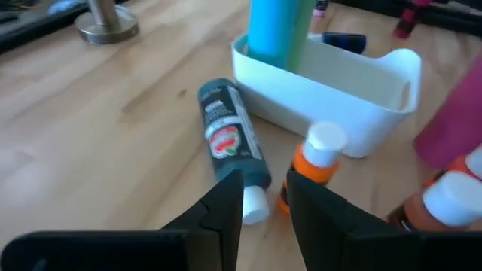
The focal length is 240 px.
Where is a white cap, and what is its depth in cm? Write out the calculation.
Position in the image: (453, 196)
Edges: (452, 172), (452, 226)
Apparent span = 226 − 172 = 54 px
True span ≈ 3.3 cm
Depth = focal length × true span / apparent span = 240 × 3.3 / 54 = 14.7 cm
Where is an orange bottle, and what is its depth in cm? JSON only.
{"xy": [315, 159], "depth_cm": 17.0}
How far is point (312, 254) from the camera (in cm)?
7.8
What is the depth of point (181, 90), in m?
0.333
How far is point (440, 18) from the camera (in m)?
0.535
